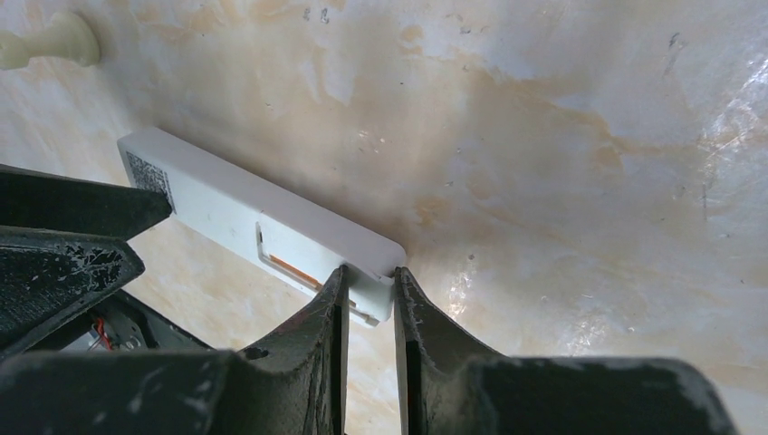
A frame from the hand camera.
How far is the QR code displaced sideways from the gripper fingers? Reply in plain English.
Answer:
With respect to the gripper tips, the lateral displacement of the QR code is 10.6 centimeters left.
Would the hand remain short of the QR code following a 2 centimeters forward move along its axis? Reply YES or NO.
Answer:
YES
